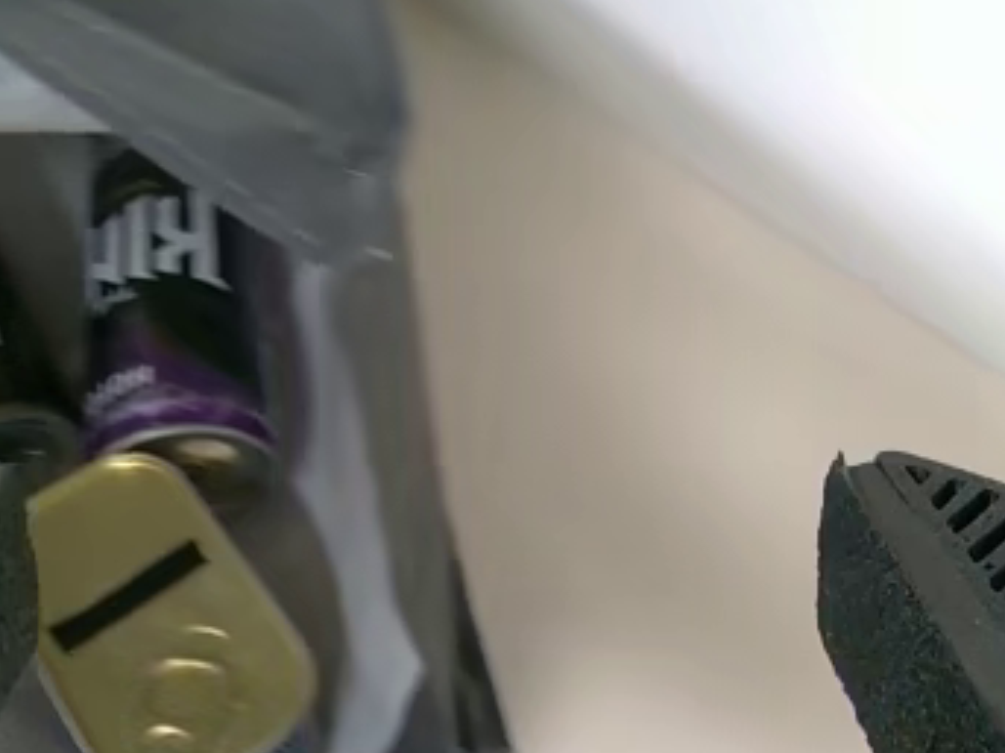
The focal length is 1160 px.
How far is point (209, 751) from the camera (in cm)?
27.7
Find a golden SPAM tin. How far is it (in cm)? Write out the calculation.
Position in the image: (177, 669)
Opposite edges: (51, 693), (246, 563)
Span in the image = √((246 - 51)² + (693 - 563)²) = 234 px
Physical span ≈ 5.7 cm
Distance = focal length × physical span / span in the image = 1160 × 5.7 / 234 = 28.3 cm
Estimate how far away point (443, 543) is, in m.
0.35
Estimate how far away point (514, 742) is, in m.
0.32
